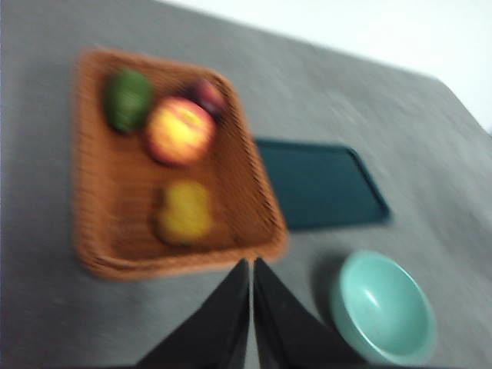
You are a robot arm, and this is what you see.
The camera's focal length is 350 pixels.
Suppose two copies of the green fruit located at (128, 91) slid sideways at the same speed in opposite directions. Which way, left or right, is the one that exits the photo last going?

right

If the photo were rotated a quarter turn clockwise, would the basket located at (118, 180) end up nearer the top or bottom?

top

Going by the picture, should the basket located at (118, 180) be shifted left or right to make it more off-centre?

left

